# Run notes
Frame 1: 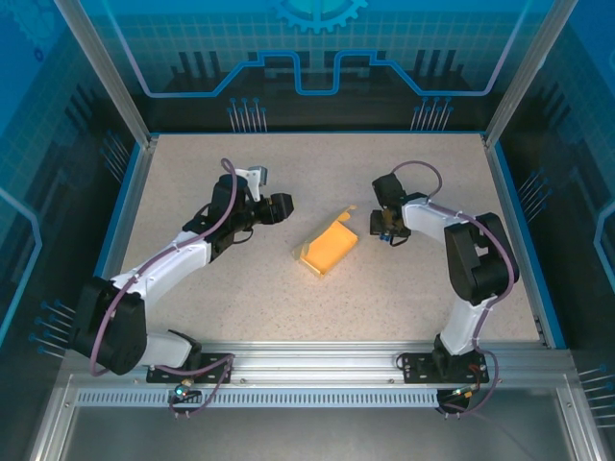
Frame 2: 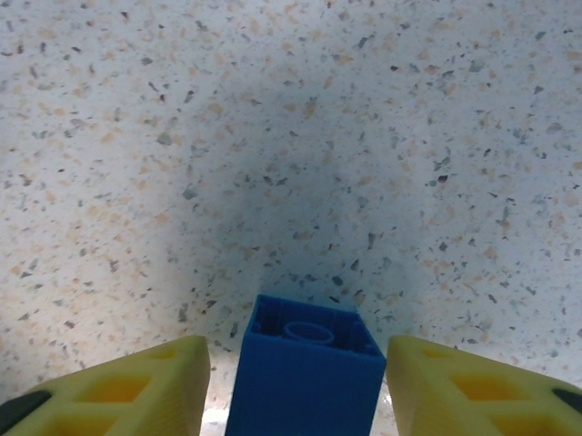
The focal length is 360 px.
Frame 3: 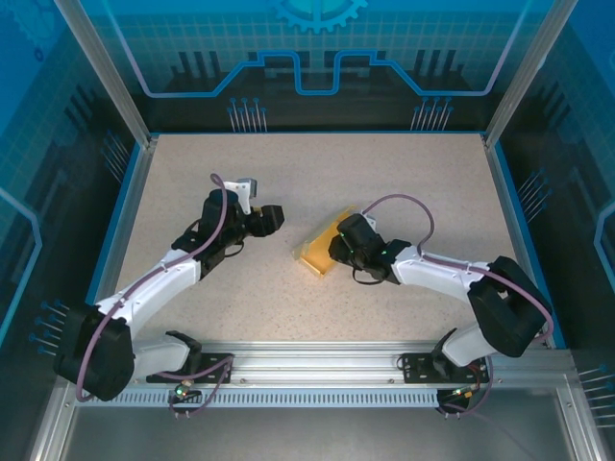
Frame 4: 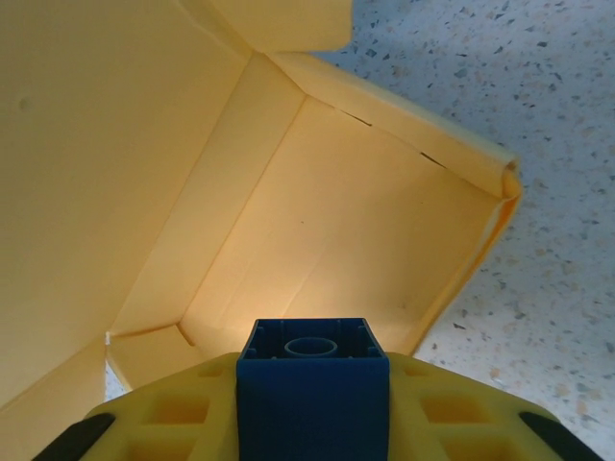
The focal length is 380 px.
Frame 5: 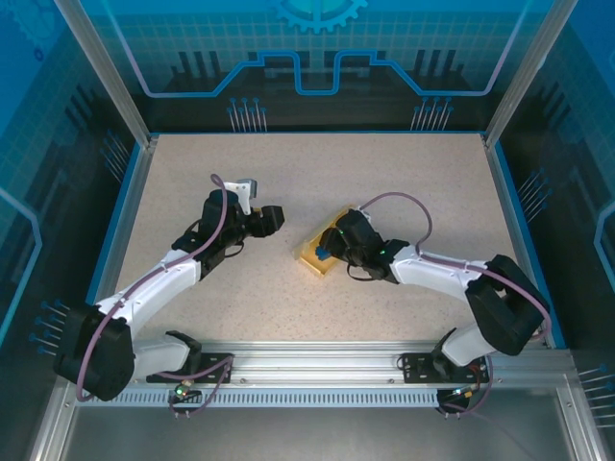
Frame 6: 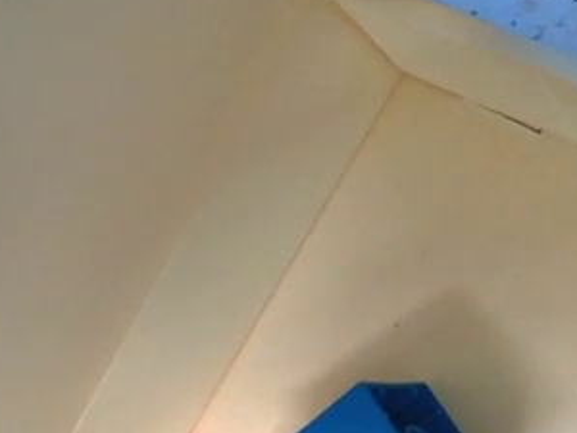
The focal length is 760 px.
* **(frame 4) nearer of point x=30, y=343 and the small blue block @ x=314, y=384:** small blue block @ x=314, y=384
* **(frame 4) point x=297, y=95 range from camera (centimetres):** 17.1
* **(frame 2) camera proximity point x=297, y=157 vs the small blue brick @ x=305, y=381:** small blue brick @ x=305, y=381
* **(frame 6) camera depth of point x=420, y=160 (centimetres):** 17.9
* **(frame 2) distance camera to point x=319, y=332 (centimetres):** 8.8
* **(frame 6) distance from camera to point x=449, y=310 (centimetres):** 16.8
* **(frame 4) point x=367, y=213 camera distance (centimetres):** 15.9
